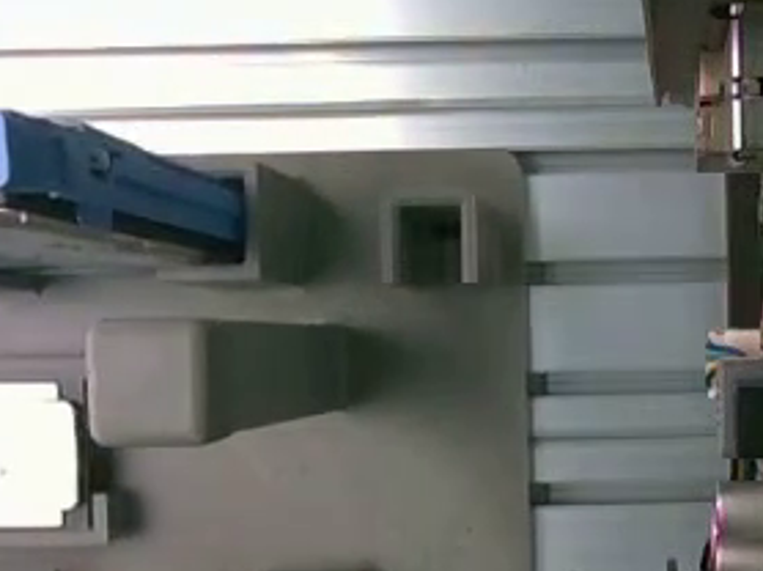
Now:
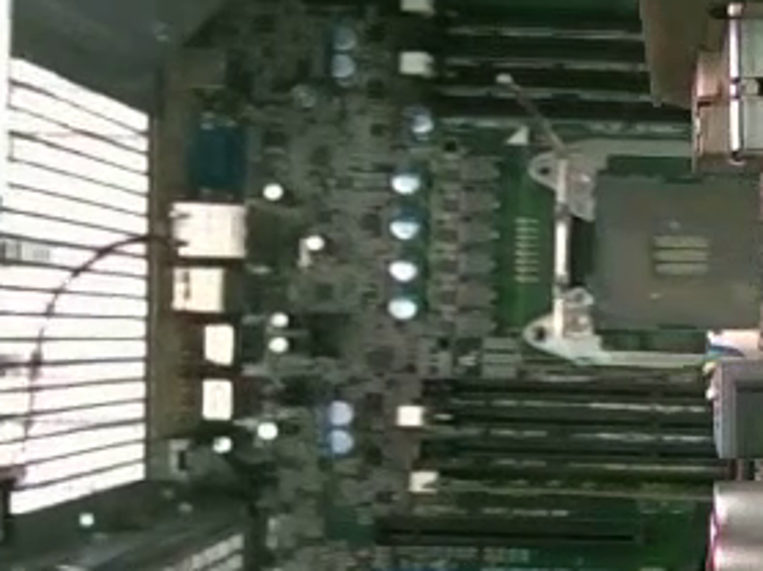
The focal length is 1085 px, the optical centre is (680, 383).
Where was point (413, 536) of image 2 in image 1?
out of view
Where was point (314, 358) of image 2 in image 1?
out of view
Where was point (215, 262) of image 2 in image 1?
out of view
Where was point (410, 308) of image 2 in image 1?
out of view
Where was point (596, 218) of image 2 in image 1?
out of view
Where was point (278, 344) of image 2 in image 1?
out of view
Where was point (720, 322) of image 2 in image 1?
out of view
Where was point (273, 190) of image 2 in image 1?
out of view
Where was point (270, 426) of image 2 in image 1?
out of view
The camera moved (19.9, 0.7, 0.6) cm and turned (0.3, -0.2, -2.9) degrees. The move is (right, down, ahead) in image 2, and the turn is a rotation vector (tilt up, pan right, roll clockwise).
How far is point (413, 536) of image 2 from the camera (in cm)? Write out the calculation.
In image 1: out of view, so can't triangulate
Estimated depth ≈ 36.7 cm
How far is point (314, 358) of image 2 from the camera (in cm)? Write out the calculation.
In image 1: out of view, so can't triangulate
Estimated depth ≈ 36.5 cm
